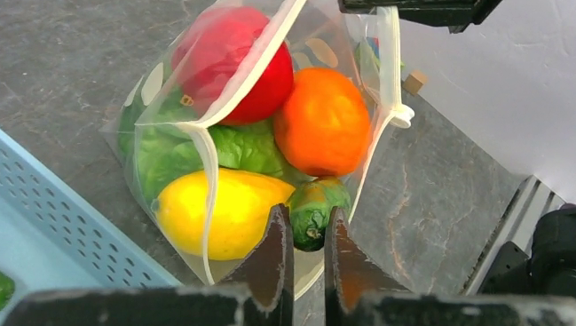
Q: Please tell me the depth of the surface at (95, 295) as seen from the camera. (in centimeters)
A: 3.5
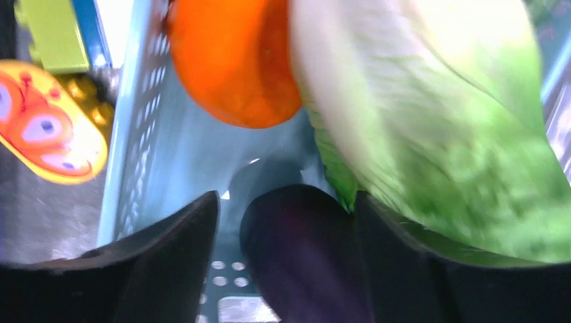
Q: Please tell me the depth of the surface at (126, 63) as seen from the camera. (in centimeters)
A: 9.7
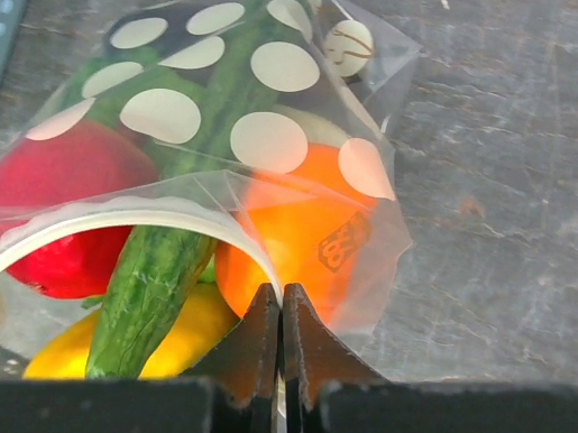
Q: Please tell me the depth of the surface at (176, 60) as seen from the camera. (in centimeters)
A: 20.4
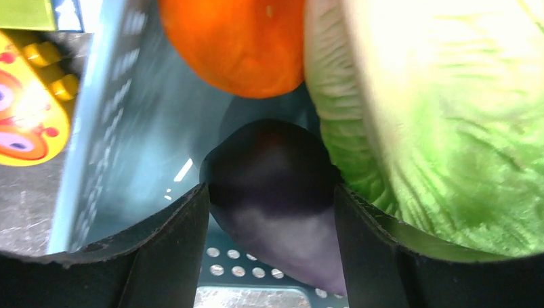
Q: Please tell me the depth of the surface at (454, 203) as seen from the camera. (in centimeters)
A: 10.2
